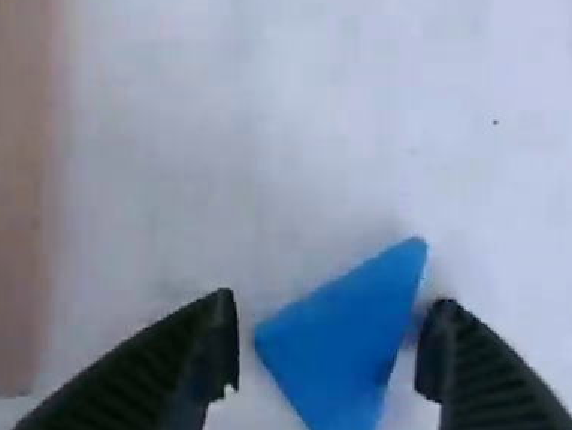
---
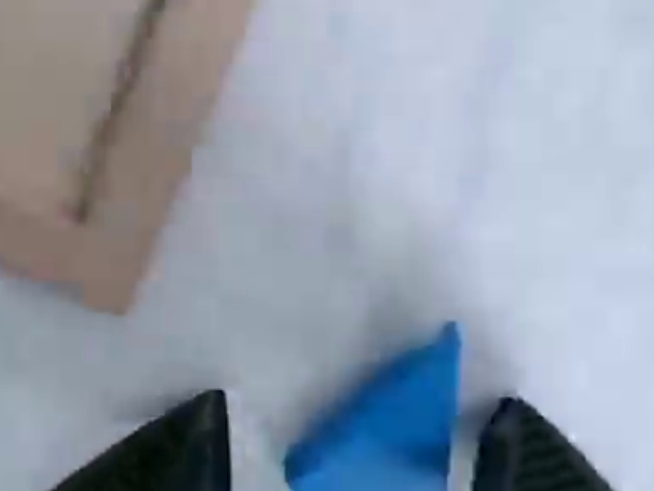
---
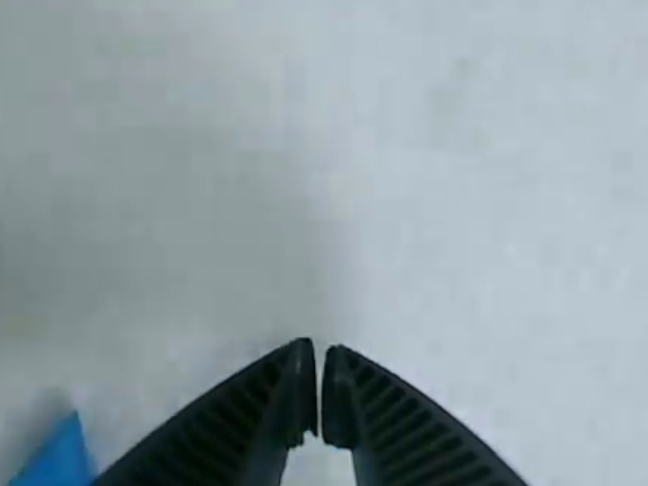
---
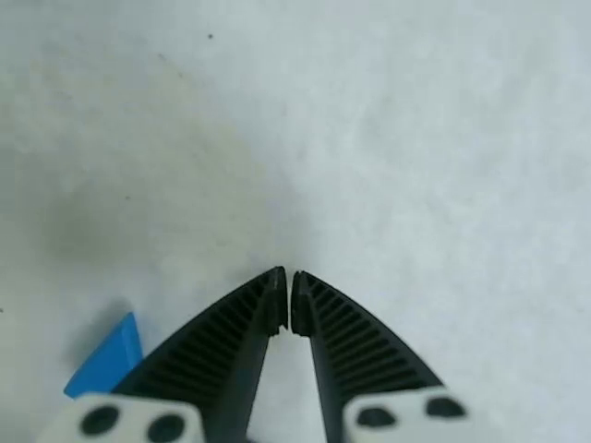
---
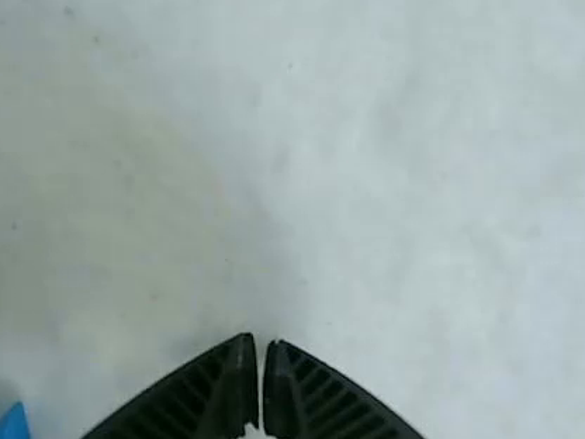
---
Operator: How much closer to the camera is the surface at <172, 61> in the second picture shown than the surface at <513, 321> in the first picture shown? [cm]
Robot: 2.0
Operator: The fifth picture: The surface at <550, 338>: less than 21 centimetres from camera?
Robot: yes
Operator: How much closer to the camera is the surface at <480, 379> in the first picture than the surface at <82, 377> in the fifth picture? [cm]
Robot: 2.6
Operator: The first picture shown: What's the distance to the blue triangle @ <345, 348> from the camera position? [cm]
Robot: 11.5
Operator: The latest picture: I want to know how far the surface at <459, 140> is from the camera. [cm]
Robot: 10.7
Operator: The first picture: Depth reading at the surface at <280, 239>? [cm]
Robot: 11.7
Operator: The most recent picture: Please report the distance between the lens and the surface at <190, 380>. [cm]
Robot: 10.6
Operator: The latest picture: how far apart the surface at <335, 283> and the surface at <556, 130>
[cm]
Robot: 4.5
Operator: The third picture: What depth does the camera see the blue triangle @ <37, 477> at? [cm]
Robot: 12.8
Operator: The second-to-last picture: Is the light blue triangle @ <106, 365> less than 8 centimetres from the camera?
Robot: no
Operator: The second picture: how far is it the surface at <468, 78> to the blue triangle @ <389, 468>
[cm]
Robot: 5.6
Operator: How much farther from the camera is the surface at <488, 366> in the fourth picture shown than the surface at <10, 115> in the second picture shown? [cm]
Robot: 2.9
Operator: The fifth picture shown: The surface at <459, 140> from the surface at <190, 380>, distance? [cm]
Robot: 6.1
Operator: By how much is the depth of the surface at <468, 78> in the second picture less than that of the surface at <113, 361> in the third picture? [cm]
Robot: 2.6
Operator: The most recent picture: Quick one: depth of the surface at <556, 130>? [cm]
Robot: 10.6
